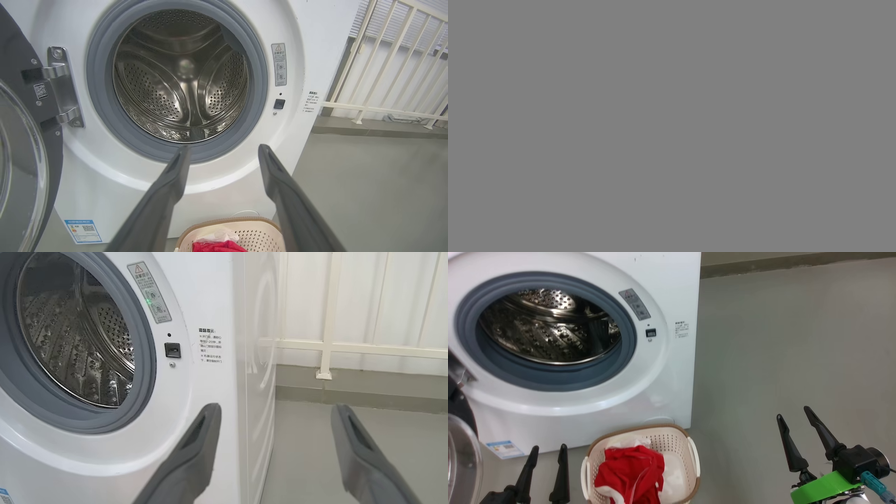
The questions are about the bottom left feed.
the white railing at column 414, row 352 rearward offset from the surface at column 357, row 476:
105.9 centimetres
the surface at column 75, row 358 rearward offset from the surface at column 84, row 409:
19.9 centimetres
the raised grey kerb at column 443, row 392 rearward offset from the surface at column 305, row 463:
22.5 centimetres
